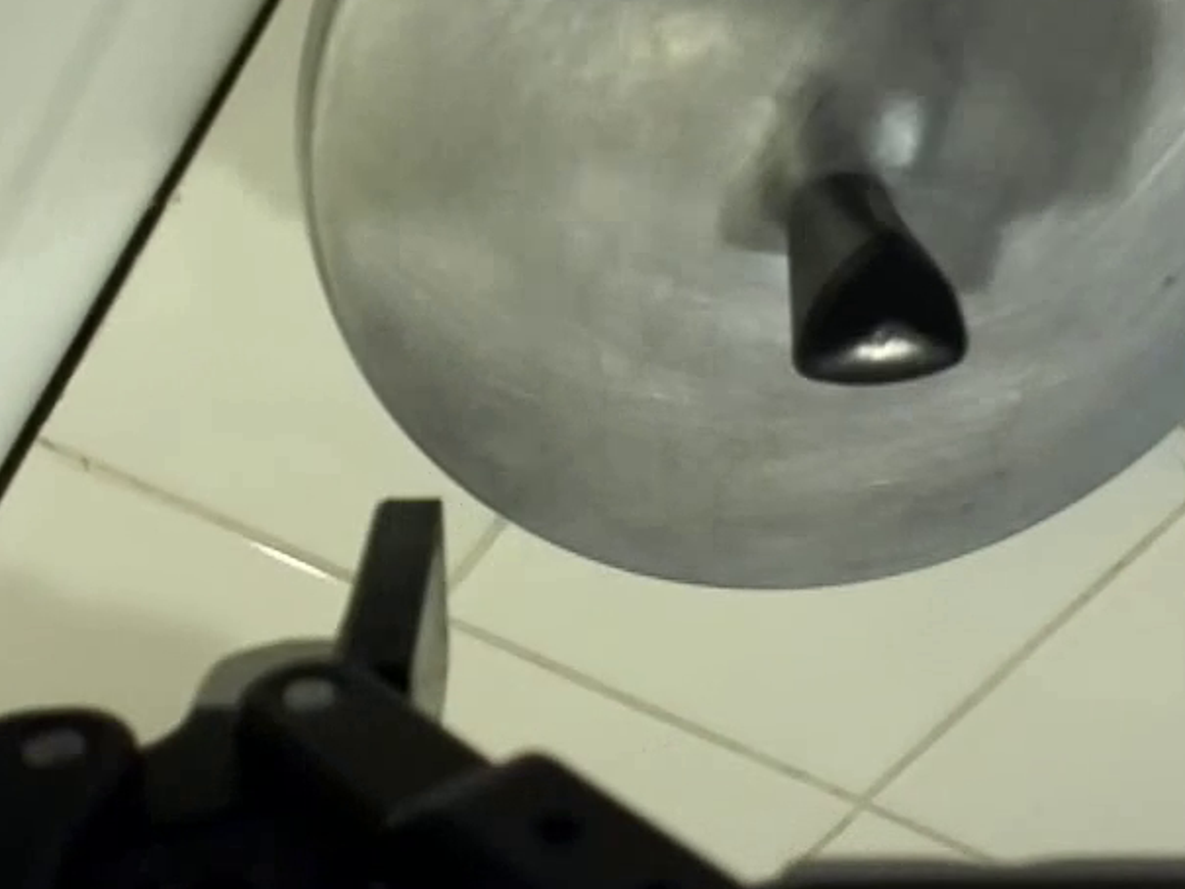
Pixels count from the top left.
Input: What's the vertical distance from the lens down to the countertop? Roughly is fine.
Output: The camera is at 22 cm.
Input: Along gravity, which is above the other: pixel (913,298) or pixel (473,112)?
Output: Pixel (913,298) is higher.
